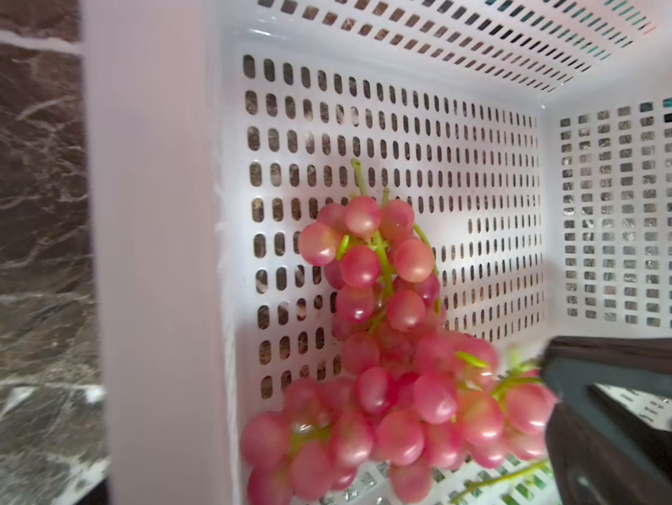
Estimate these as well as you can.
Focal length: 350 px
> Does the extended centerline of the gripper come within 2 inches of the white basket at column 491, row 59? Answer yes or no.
No
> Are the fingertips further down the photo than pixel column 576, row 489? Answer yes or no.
No
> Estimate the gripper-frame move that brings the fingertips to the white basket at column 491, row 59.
3.1 inches right, 3.0 inches up and 7.5 inches forward
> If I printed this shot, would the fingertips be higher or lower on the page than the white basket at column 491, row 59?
Lower
